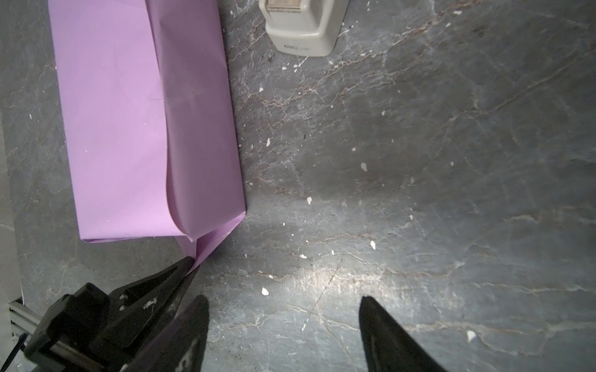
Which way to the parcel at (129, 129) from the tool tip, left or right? left
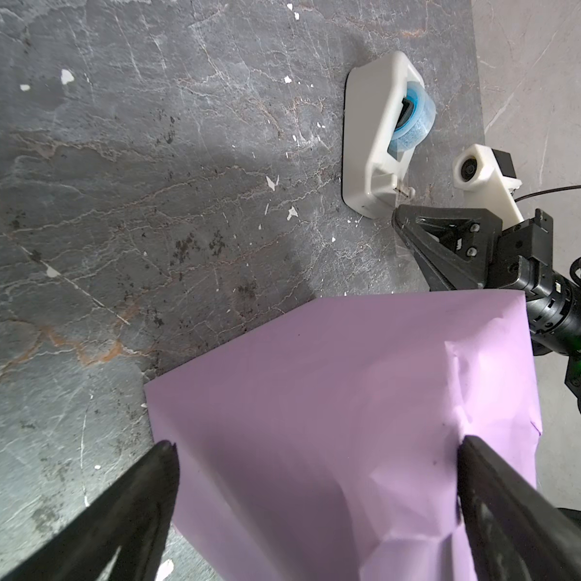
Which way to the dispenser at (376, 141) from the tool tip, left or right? right
